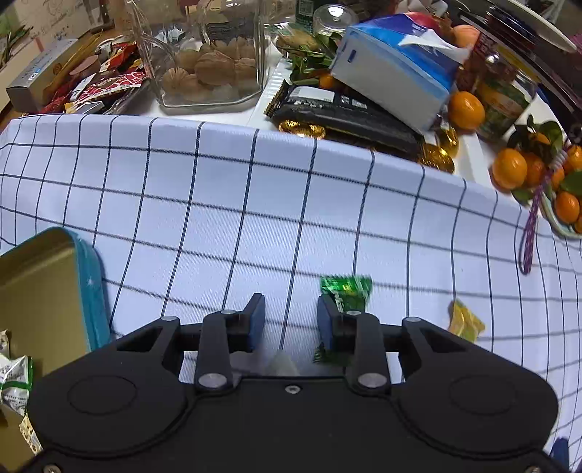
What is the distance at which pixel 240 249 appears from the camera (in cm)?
17.9

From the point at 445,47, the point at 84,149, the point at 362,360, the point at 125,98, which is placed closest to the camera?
the point at 362,360

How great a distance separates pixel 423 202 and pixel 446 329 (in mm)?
93

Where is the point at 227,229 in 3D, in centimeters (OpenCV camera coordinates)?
(-4.5, -0.6, 18.1)

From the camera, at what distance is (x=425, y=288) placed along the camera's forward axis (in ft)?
0.569

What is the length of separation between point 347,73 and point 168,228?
0.192 metres

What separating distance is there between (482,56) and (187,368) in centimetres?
41.3

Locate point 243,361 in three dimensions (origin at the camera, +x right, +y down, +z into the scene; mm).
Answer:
(-30, 74, 149)

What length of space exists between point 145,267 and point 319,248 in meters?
0.123

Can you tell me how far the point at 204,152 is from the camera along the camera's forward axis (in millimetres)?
173

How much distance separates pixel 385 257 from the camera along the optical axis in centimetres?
18.2

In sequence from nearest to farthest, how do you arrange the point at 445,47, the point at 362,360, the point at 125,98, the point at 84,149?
the point at 362,360 → the point at 445,47 → the point at 84,149 → the point at 125,98

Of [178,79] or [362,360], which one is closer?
[362,360]

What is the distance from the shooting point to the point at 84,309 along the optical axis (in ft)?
0.403

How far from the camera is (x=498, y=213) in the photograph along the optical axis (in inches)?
7.30

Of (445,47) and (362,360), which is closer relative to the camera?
(362,360)

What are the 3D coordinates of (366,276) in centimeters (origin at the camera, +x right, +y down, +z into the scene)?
(4.8, 2.6, 17.6)

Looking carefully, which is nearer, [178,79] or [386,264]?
[386,264]

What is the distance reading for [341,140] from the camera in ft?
0.682

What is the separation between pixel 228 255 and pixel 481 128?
0.291 meters

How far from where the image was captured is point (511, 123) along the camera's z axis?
0.212 metres

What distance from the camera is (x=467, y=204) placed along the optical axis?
183mm

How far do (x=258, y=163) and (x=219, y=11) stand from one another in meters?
0.131
